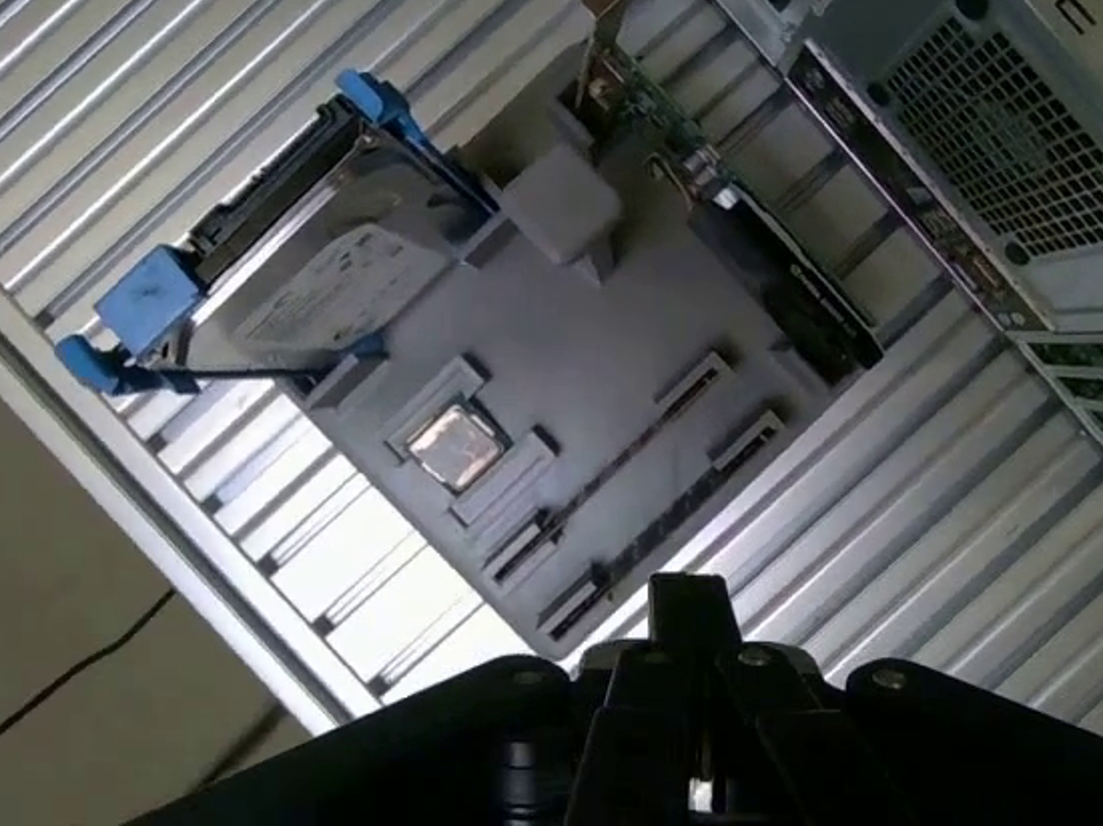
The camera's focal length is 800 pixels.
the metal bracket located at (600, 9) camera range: 24.9 centimeters.
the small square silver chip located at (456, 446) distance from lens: 36.3 centimeters.
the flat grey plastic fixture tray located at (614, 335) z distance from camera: 36.9 centimeters.
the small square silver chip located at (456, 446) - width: 3.4 centimeters.
